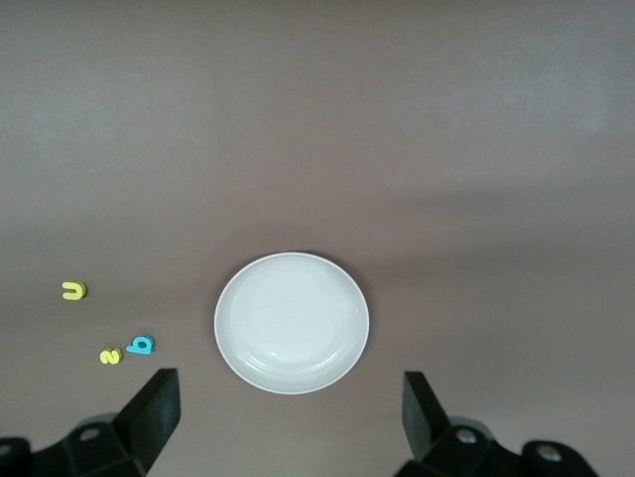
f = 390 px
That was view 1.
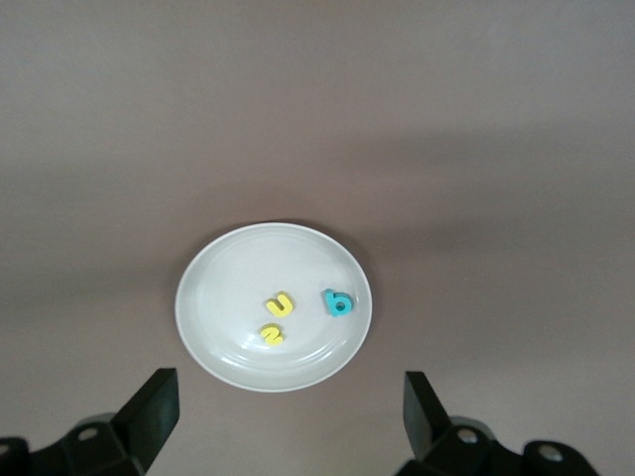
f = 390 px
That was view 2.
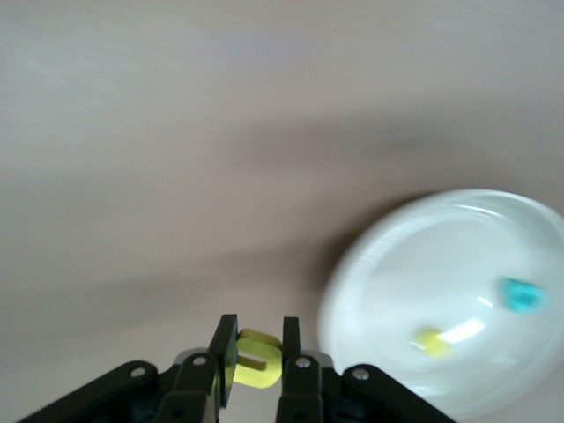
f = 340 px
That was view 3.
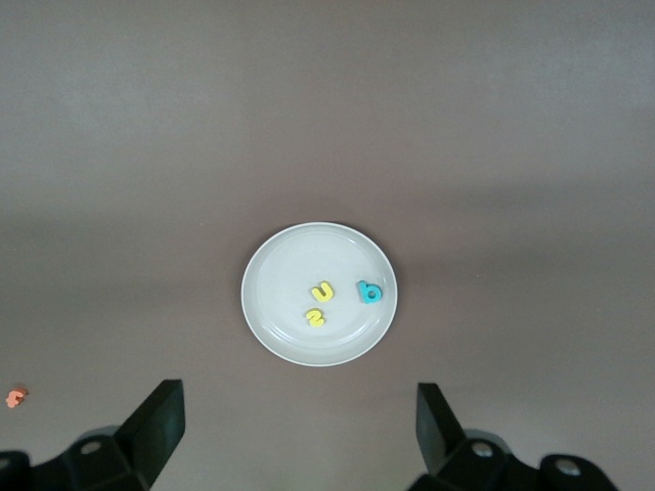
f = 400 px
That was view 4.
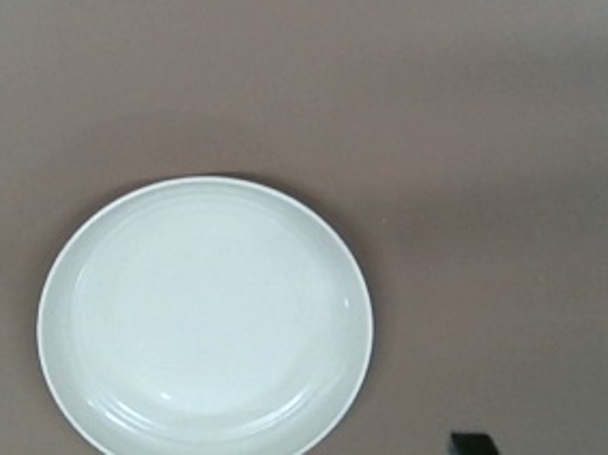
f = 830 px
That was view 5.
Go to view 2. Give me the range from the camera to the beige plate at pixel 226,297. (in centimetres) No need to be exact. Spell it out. Forty centimetres.
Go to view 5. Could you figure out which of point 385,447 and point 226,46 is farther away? Point 385,447.
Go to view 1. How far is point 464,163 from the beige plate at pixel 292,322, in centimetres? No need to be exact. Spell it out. Thirty centimetres.
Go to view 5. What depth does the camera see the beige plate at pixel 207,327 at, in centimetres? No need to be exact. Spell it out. Fifty-two centimetres.
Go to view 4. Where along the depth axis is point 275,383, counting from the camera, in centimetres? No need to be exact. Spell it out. Fifty-seven centimetres.
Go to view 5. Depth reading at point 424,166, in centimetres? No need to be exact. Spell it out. Fifty centimetres.
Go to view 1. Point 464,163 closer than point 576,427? Yes.
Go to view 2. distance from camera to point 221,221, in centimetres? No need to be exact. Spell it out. Thirty-eight centimetres.
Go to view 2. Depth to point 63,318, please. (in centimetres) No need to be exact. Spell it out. Forty centimetres.
